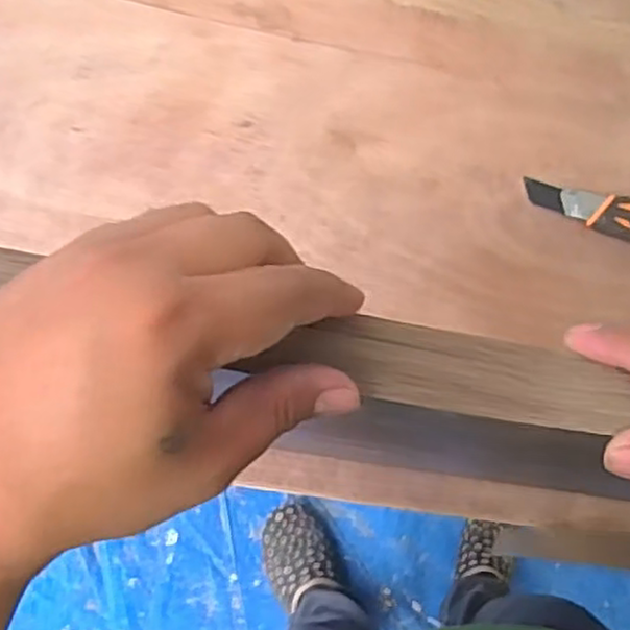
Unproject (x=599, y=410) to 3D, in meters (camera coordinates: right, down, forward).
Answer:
(0.102, 0.034, 0.261)

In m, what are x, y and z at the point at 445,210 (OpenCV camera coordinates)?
(0.122, -0.094, 0.699)

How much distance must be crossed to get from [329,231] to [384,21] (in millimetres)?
199

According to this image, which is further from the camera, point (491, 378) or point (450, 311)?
point (450, 311)

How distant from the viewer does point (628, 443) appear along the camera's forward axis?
0.246 metres

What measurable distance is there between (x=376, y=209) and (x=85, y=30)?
11.41 inches

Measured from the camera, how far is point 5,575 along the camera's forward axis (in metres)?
0.215

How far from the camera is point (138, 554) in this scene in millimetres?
1200

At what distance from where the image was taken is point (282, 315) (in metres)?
0.231

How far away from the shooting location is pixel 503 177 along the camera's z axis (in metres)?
0.706

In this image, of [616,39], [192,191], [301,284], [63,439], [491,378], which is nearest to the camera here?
[63,439]

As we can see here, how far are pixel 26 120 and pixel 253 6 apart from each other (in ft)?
0.716

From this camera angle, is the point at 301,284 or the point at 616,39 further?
the point at 616,39

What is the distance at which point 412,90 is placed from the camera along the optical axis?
0.711 metres

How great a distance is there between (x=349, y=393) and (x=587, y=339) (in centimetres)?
8.8

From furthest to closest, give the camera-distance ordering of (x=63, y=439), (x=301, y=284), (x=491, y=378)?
(x=491, y=378), (x=301, y=284), (x=63, y=439)

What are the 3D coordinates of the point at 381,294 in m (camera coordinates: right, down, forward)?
(0.063, -0.017, 0.701)

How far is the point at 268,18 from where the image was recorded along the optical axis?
2.325 feet

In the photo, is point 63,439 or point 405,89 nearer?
point 63,439

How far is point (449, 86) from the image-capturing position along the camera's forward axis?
718mm

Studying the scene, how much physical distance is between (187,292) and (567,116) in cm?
61.0

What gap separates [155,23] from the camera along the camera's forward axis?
0.706 metres

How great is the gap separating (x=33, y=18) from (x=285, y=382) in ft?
1.886
